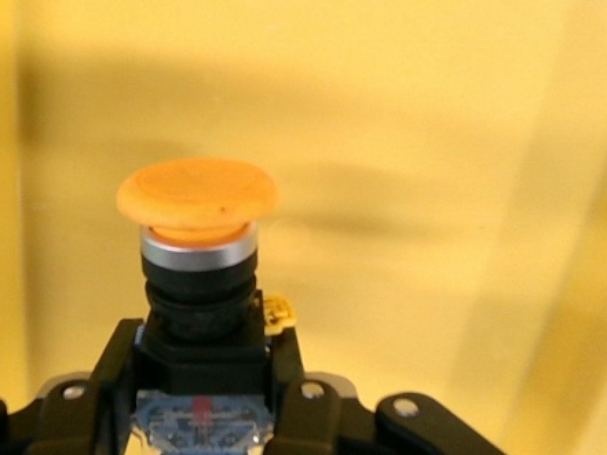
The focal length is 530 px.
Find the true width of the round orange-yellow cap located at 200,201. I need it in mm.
Best guess: 40 millimetres.
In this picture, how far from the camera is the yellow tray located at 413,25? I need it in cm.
Around 18.0 centimetres.
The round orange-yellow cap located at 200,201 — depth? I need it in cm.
13.1 centimetres, roughly.
